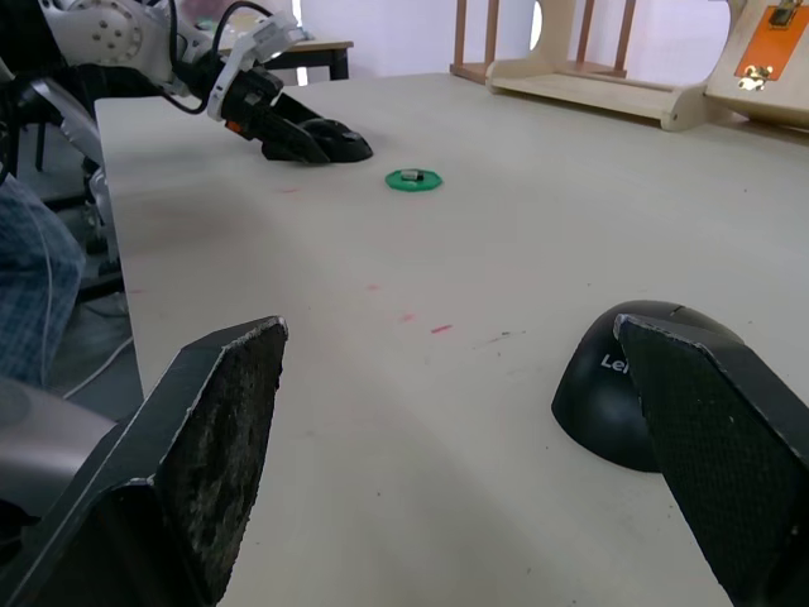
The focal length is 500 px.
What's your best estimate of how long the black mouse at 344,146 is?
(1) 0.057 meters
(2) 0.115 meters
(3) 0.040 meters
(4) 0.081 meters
1
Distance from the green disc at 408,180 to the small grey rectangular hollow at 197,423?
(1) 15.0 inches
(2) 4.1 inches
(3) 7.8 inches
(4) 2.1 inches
1
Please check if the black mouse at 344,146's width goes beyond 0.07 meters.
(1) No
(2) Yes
1
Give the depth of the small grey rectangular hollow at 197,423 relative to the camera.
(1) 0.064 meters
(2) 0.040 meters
1
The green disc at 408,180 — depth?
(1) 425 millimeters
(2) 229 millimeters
1
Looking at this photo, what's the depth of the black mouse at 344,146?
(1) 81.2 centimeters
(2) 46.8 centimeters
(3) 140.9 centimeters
2
